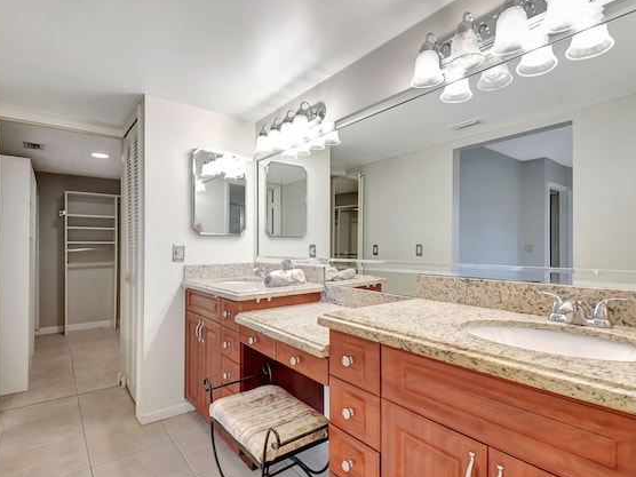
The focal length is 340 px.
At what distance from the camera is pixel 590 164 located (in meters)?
1.13

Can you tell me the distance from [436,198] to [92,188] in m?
4.87

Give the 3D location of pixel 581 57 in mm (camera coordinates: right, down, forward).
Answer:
(881, -604, 1137)

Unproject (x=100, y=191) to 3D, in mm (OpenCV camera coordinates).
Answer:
(-3085, -664, 4763)

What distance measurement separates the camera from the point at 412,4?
1409 mm

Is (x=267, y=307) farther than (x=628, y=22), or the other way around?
(x=267, y=307)

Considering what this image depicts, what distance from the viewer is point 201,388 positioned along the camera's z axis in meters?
2.16

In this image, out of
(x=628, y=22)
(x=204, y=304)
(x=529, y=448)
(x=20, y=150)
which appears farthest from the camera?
(x=20, y=150)

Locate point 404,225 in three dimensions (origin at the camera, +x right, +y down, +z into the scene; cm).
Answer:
(45, -7, 175)

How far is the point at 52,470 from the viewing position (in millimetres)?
1777

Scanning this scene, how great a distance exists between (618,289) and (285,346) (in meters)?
1.18

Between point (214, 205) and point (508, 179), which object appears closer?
point (508, 179)

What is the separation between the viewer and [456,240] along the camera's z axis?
152 centimetres

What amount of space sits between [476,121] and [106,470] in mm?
2511

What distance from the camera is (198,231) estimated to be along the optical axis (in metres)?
2.48

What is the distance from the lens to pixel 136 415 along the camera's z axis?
7.59 ft

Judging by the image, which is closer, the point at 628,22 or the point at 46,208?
the point at 628,22

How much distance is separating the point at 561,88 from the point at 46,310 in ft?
18.5

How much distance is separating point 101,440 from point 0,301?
5.10 ft

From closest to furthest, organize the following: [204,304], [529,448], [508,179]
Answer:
[529,448]
[508,179]
[204,304]

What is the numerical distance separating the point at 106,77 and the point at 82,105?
23.2 inches

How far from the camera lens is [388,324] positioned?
1.04 metres

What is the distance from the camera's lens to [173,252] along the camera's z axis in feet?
7.80
